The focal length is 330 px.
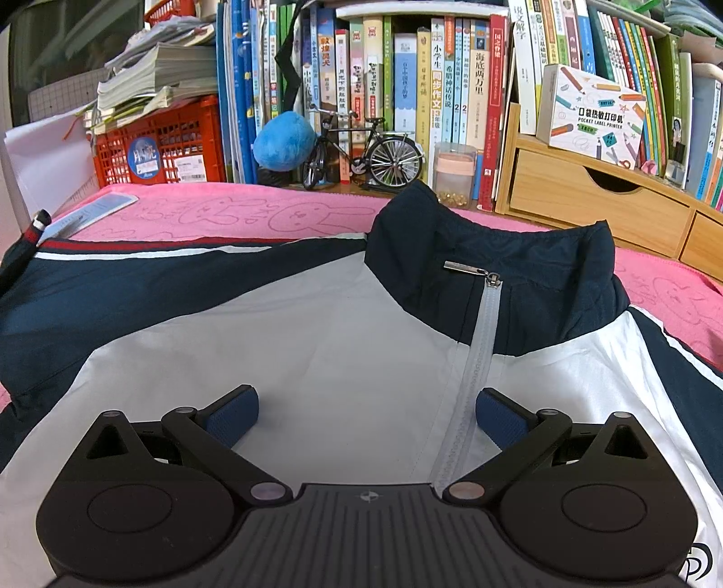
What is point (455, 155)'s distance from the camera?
343 mm

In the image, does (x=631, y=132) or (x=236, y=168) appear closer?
(x=631, y=132)

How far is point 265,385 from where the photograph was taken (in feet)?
0.511

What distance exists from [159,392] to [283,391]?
0.067 m

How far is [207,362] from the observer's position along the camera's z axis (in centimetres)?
16.4

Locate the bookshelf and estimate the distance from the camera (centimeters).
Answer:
(407, 68), 32.7 centimeters

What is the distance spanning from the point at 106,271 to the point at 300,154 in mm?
248

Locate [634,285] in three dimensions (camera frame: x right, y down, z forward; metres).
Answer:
(0.242, -0.022, 0.241)

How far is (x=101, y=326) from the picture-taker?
18.6cm

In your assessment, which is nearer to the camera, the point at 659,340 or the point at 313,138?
the point at 659,340

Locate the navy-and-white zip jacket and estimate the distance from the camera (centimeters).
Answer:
(316, 344), 17.8 centimeters

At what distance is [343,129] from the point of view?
1.217ft

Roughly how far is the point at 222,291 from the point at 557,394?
0.217 meters

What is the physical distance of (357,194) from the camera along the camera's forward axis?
0.394 meters

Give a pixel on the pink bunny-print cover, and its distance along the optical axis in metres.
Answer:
(217,213), 0.347 metres

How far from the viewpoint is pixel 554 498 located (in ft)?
0.159

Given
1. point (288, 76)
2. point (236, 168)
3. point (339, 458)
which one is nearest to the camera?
point (339, 458)

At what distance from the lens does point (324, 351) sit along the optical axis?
0.174 meters

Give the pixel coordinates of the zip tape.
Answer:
(479, 353)

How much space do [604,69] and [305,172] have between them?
1.312 feet

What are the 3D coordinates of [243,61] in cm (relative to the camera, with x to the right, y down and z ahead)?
(-15.9, -31.2, 32.3)
